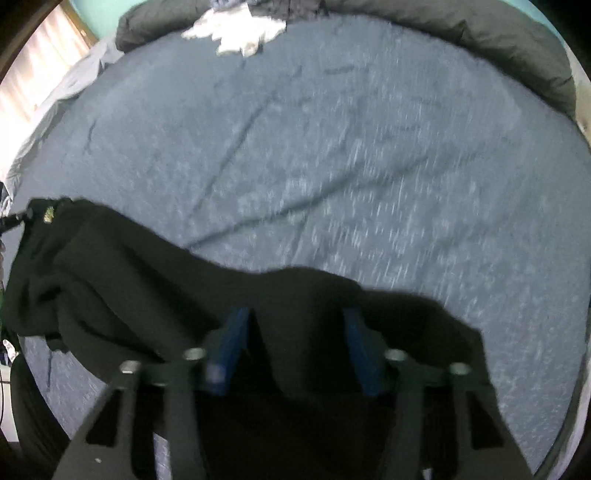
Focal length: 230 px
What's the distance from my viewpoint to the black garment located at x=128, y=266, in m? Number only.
0.169
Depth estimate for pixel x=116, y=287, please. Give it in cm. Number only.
15.9
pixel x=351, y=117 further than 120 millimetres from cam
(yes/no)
yes
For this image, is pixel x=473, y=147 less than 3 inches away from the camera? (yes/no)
no
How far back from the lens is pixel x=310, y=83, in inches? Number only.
9.7
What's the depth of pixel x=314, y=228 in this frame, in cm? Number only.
18.5
